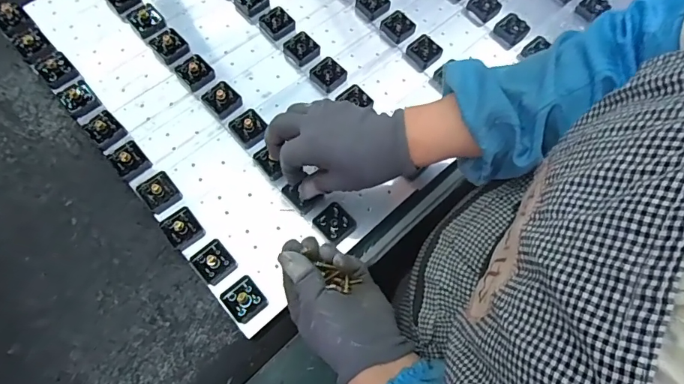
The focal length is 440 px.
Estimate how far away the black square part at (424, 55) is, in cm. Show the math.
Endpoints: (413, 62), (434, 42)
True size: about 3.8 cm
Size in pixels = sqrt((434 - 413)^2 + (62 - 42)^2) = 29 px
Distance = focal length * true size / size in pixels = 440 * 3.8 / 29 = 57.7 cm
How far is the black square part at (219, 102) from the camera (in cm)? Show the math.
Endpoints: (211, 87), (234, 111)
True size: about 3.9 cm
Size in pixels = sqrt((234 - 211)^2 + (111 - 87)^2) = 33 px
Distance = focal length * true size / size in pixels = 440 * 3.9 / 33 = 52.0 cm
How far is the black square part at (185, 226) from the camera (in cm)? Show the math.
Endpoints: (172, 213), (193, 243)
True size: about 3.8 cm
Size in pixels = sqrt((193 - 172)^2 + (243 - 213)^2) = 37 px
Distance = focal length * true size / size in pixels = 440 * 3.8 / 37 = 45.2 cm
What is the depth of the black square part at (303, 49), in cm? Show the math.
Endpoints: (286, 56), (311, 37)
True size: about 3.9 cm
Size in pixels = sqrt((311 - 286)^2 + (56 - 37)^2) = 31 px
Distance = focal length * true size / size in pixels = 440 * 3.9 / 31 = 55.4 cm
